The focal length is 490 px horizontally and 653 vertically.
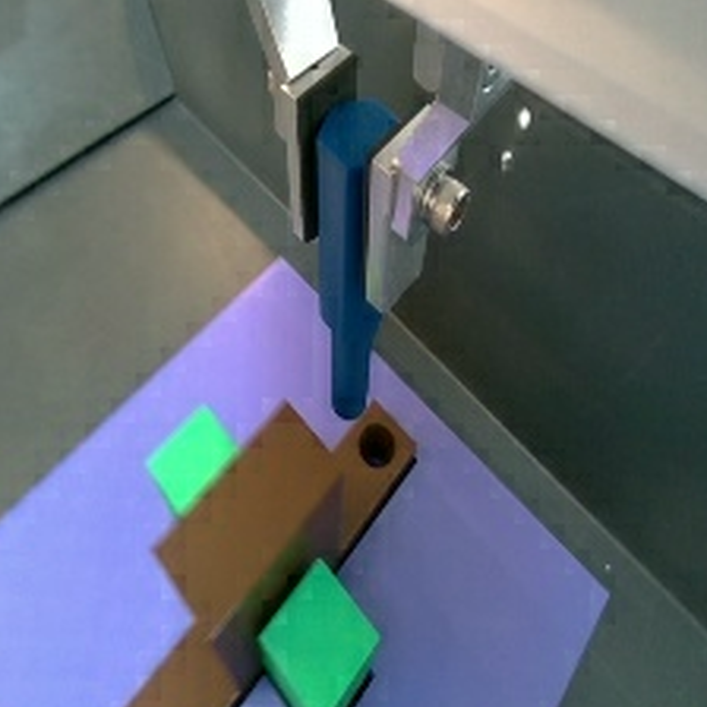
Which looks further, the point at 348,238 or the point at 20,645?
the point at 20,645

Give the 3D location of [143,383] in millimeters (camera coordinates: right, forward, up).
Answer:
(-145, 333, -16)

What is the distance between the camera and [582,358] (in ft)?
0.953

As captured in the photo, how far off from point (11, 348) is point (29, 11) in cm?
23.0

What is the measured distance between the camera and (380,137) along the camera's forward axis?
0.127m

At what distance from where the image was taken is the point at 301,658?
16.8 centimetres

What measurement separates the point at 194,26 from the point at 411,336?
27.7cm

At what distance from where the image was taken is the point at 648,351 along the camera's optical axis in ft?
0.873

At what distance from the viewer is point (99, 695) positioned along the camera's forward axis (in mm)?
205

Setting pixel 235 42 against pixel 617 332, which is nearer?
pixel 617 332

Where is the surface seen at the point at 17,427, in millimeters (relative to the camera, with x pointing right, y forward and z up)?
(-222, 312, -37)

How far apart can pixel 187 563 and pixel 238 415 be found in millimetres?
116

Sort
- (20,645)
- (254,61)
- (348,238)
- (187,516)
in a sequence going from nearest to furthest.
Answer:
(348,238) < (187,516) < (20,645) < (254,61)

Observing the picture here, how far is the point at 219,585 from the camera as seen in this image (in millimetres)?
153

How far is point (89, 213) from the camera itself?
1.313 ft

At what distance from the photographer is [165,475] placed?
0.632ft

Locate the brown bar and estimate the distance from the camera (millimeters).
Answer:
[250,544], 159 millimeters

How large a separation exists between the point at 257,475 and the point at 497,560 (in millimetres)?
134
